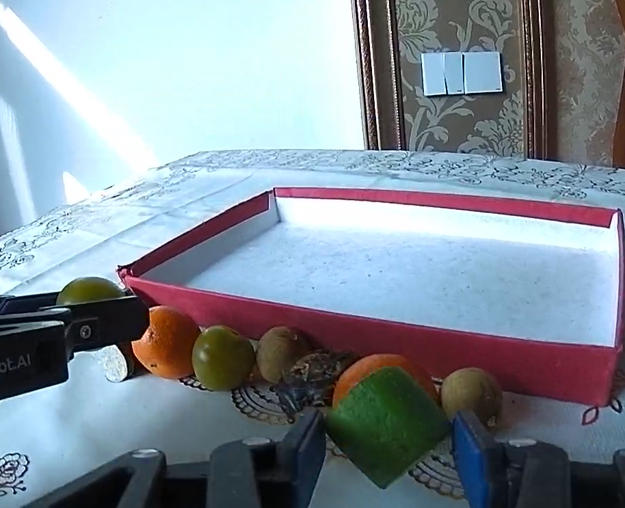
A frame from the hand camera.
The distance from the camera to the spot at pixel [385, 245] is 15.8 in.
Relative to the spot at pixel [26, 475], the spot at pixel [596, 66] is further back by 32.3 in.
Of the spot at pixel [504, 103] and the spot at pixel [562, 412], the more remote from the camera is the spot at pixel [504, 103].
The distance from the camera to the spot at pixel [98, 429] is 9.7 in.
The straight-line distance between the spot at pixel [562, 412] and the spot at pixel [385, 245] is 8.7 in.
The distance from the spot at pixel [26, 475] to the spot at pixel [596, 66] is 50.8 in.
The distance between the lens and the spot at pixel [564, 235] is 13.8 in.
